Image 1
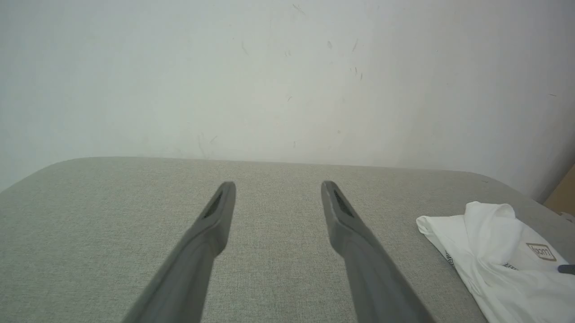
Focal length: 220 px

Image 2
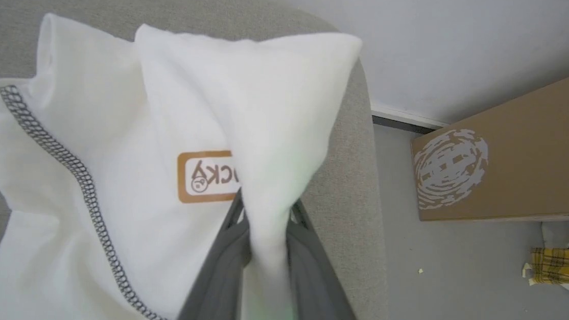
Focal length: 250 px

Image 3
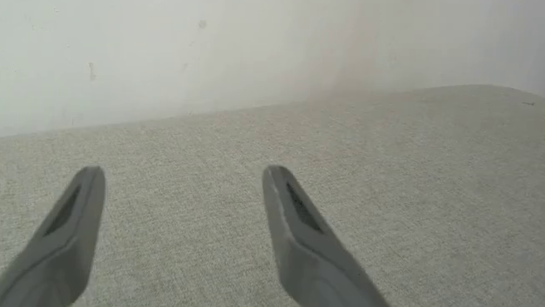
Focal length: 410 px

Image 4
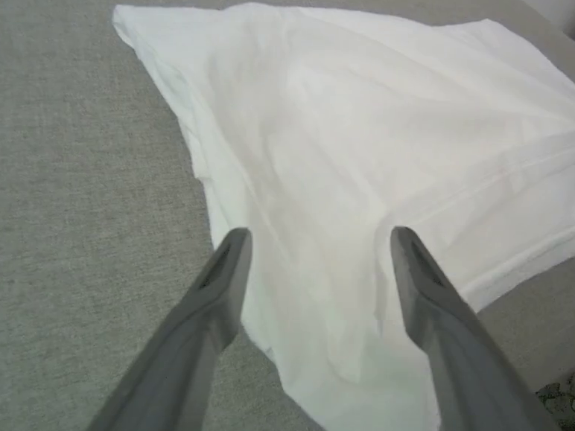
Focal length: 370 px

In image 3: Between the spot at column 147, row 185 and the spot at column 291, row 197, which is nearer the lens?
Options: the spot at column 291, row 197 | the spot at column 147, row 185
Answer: the spot at column 291, row 197
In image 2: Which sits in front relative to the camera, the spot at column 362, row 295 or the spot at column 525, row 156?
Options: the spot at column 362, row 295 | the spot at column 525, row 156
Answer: the spot at column 362, row 295
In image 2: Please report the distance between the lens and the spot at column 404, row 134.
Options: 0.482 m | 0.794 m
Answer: 0.794 m
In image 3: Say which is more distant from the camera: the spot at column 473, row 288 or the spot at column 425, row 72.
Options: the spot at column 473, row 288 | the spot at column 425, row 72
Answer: the spot at column 425, row 72
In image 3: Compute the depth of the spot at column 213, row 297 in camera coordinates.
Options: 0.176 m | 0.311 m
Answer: 0.176 m
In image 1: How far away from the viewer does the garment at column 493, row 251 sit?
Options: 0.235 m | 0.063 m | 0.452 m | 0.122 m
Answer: 0.235 m
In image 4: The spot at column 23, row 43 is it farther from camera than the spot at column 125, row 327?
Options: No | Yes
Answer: Yes
